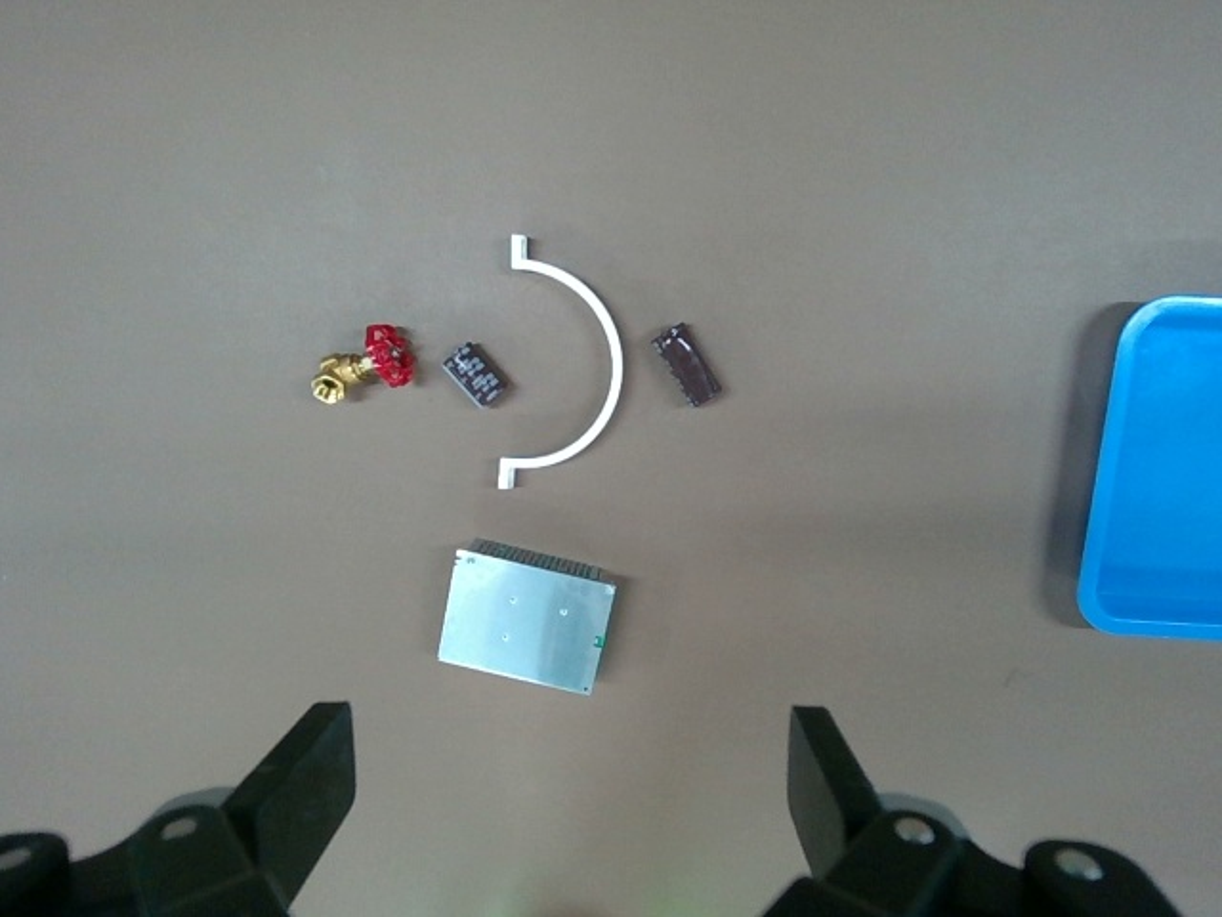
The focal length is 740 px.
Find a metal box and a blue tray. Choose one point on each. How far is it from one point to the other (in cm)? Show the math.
Metal box: pixel (527, 612), depth ≈ 59.5 cm
Blue tray: pixel (1152, 554), depth ≈ 60.1 cm
Difference across the image ≈ 51.2 cm
Depth difference = 60.1 − 59.5 = 0.6 cm
Distance = √(difference across the image² + depth difference²) = √(51.2² + 0.6²) = 51.2 cm
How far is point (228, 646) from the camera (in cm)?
65.3
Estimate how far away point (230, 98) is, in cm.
56.9
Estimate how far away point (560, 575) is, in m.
0.59
